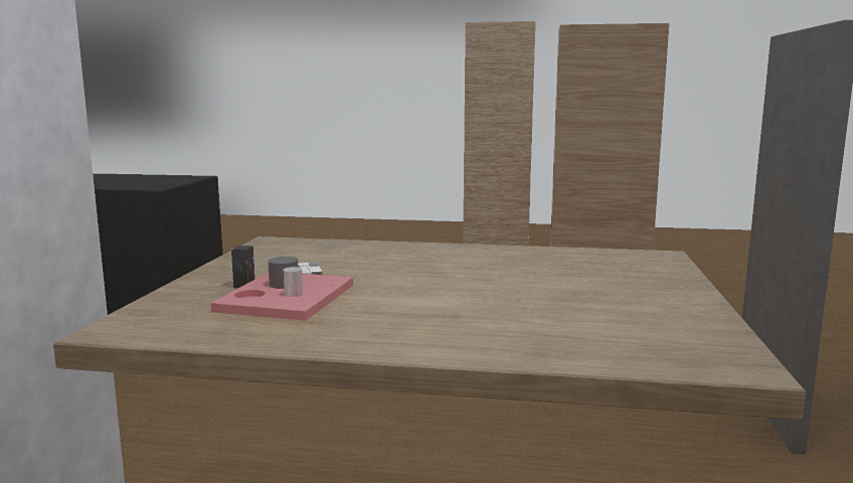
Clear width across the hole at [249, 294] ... 4 centimeters
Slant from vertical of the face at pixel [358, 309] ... 90°
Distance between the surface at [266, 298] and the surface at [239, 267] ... 10 centimeters
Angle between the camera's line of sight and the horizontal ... 12°
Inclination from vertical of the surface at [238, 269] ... 0°
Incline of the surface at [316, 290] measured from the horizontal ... 0°
